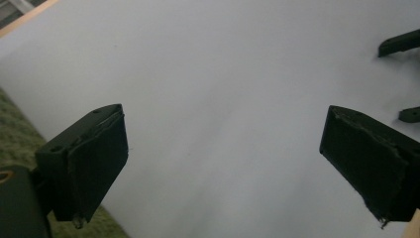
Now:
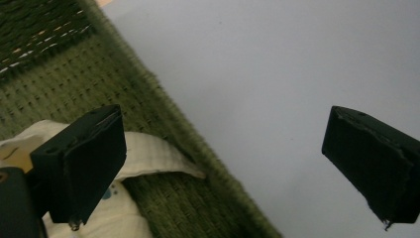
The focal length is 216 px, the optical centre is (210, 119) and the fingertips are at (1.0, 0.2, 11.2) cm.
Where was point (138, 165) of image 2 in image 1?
out of view
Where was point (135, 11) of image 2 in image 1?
[23, 48]
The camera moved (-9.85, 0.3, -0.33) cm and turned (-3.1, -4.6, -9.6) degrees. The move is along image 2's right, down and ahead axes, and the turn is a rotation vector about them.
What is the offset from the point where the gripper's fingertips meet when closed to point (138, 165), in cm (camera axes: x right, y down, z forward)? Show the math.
Match in image 1: out of view, so can't triangulate
Depth ≈ 17.4 cm
Right of the camera = (x - centre x) · depth / focal length = (138 - 210) · 17.4 / 216 = -5.8 cm
Down from the camera = (y - centre y) · depth / focal length = (165 - 119) · 17.4 / 216 = 3.7 cm
Offset = (right, down, depth) - fingertips = (-5.8, 3.7, 17.4) - (1.0, 0.2, 11.2) = (-6.8, 3.5, 6.2) cm
Between the fingers? no
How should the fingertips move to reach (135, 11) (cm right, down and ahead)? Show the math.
Match in image 1: (23, 48)
Lens distortion: small
Corrected for the turn = (23, 48) rotated by (3.1, 4.6, 9.6) degrees = (62, 12)
Disparity in x = 62 - 135 = -73 px
Pixels from centre = 62 - 210 = -148 px
Depth = (focal length · move right - pixels from centre · move ahead) / disparity = (216 · (-9.85) - (-148) · (-0.33)) / (-73) = (-2127.6 - 48.84) / (-73) = -2176.44 / (-73) = 29.8 cm
Right of the camera ≈ -10.5 cm
Down from the camera ≈ -15.0 cm
Offset = (right, down, depth) - fingertips = (-10.5, -15.0, 29.8) - (1.0, 0.2, 11.2) = (-11.5, -15.2, 18.6) cm
Between the fingers? no
